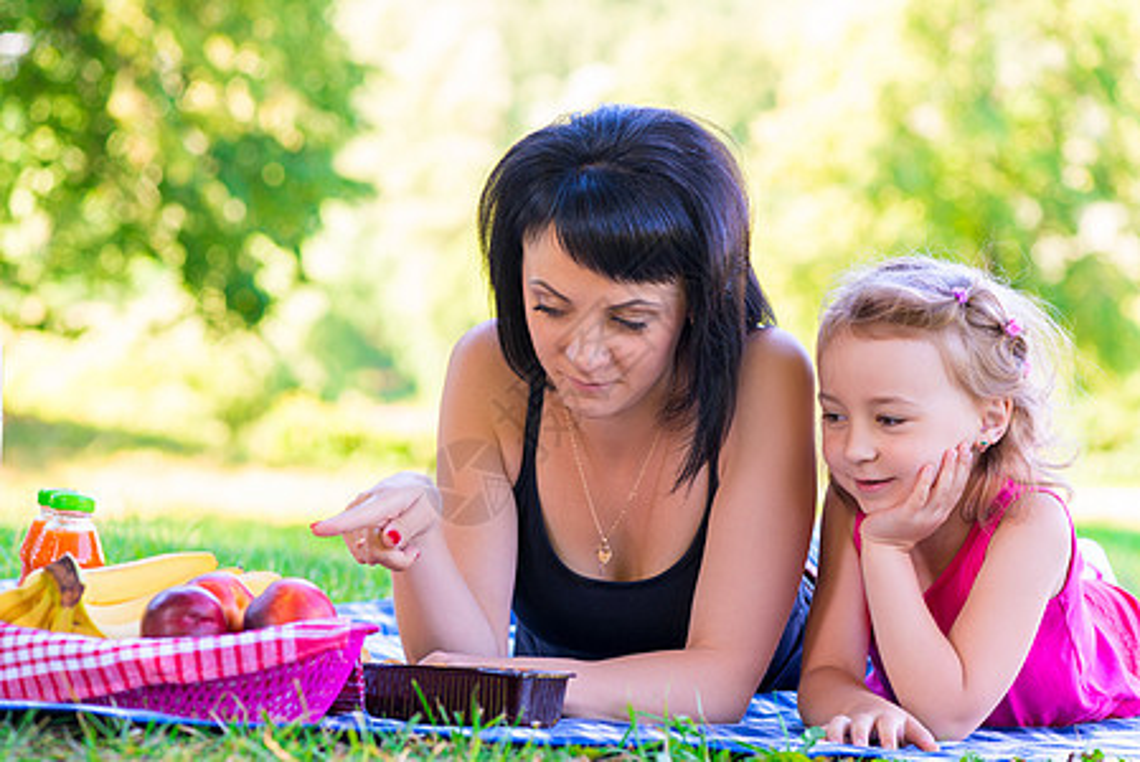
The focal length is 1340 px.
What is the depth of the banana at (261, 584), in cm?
290.6
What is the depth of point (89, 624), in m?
2.445
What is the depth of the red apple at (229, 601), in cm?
248.8
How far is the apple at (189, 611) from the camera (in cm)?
235.9
